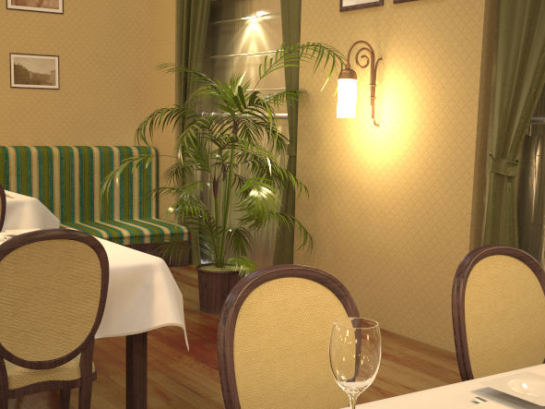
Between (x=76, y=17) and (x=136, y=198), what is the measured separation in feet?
5.59

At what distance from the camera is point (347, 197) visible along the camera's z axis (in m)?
5.46

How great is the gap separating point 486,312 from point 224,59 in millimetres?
5091

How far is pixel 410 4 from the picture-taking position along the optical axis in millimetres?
4921

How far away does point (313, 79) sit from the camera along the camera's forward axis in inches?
225

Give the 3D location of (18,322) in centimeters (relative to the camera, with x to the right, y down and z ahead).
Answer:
(-82, 38, 259)

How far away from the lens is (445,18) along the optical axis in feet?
15.4

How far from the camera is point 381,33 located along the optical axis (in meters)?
5.14

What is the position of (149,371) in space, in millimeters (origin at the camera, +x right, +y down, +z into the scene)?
(-636, 866, 4188)

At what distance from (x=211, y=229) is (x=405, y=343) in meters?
1.47

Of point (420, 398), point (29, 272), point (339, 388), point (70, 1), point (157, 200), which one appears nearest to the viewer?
point (420, 398)

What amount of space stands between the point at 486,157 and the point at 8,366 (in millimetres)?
2938

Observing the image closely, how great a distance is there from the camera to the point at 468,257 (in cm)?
239

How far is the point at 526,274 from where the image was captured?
2.51 m

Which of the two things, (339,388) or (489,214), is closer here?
(339,388)

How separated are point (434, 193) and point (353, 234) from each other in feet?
2.57

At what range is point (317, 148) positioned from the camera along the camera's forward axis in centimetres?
571

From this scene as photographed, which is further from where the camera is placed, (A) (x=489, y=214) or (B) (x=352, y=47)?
(B) (x=352, y=47)

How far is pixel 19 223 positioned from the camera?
5.17 metres

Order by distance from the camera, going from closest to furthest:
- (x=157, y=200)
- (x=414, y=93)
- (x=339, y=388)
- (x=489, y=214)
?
(x=339, y=388) < (x=489, y=214) < (x=414, y=93) < (x=157, y=200)

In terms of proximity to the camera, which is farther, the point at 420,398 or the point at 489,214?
the point at 489,214

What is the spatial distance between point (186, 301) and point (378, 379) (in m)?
2.03

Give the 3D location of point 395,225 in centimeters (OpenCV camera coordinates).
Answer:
(76, 13, 509)
